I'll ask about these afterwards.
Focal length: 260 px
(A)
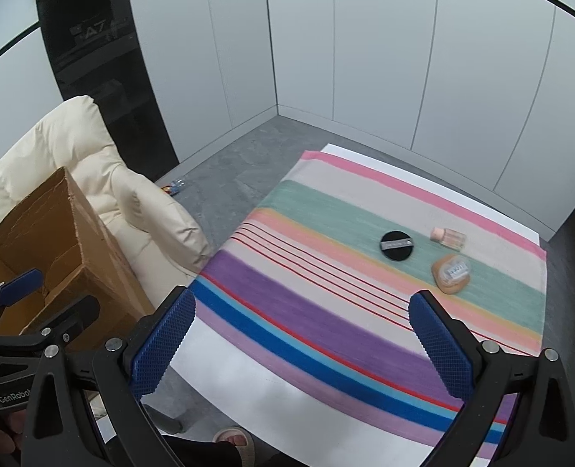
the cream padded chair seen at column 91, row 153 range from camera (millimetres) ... 470
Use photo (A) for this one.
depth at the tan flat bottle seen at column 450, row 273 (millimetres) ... 312
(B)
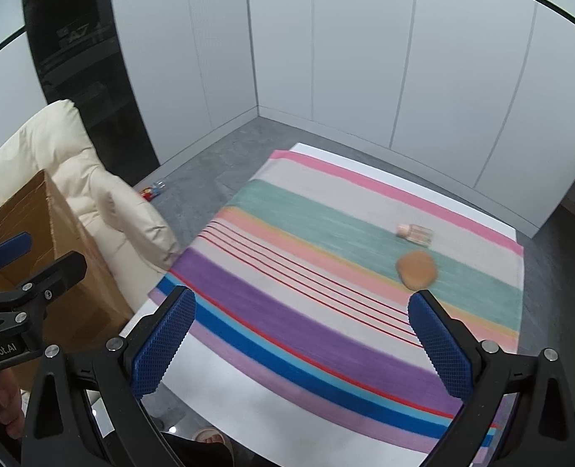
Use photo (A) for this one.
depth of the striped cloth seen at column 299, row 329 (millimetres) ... 326
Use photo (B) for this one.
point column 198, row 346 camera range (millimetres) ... 314
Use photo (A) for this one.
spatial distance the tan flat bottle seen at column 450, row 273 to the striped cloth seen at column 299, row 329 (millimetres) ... 228
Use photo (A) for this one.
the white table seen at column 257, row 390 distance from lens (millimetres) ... 280
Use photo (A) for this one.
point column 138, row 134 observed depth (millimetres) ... 946
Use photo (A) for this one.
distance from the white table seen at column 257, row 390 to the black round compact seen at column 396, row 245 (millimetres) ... 290
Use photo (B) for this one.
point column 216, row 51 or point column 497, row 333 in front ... point column 497, row 333
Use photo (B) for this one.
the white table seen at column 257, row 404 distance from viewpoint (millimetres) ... 267
